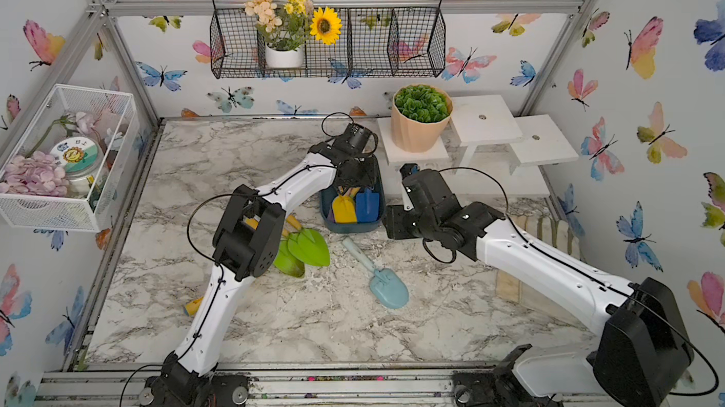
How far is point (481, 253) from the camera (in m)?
0.570
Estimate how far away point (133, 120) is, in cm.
79.2
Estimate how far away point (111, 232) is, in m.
1.035
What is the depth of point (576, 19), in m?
0.967
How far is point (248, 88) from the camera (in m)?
1.191
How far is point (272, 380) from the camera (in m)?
0.778
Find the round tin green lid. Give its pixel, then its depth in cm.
(81, 158), 66.5 cm
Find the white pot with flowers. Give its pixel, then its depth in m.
(291, 20), 0.883 m
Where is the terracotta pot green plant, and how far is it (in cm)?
(421, 112), 85.2 cm
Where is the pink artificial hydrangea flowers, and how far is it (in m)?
(38, 173), 0.609 m
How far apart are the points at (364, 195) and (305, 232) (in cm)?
17.7
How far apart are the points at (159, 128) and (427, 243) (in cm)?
88.8
